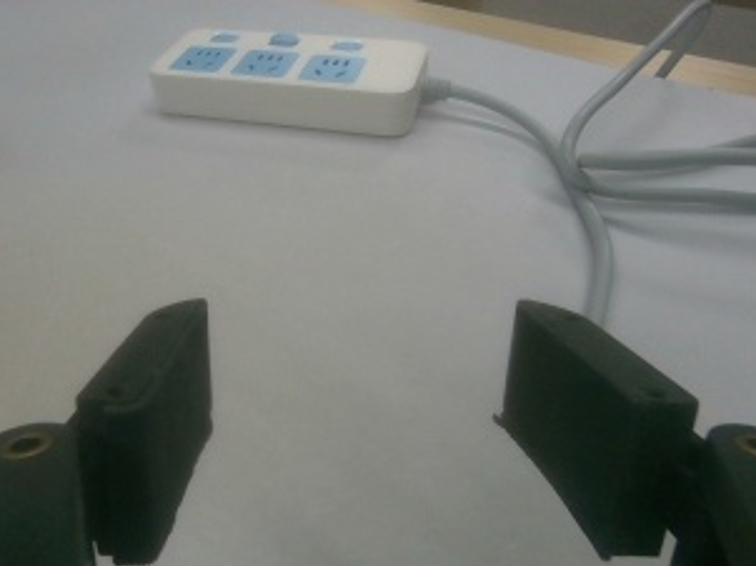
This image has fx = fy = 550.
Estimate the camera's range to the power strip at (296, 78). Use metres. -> 0.315 m
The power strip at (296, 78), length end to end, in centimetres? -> 16.3 cm
